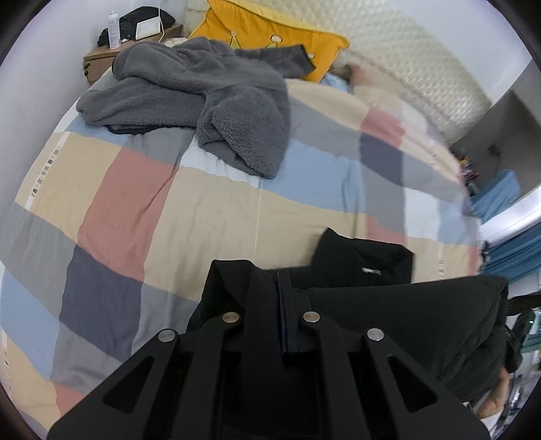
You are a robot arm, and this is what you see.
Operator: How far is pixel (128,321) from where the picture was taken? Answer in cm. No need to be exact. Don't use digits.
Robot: twenty-five centimetres
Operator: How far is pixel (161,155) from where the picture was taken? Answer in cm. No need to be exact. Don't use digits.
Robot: thirty-eight centimetres
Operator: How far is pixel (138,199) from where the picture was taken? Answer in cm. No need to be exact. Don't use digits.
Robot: thirty-three centimetres
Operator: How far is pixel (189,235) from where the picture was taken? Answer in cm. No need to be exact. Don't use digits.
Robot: thirty-three centimetres
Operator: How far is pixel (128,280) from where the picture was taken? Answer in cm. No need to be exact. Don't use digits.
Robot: twenty-seven centimetres
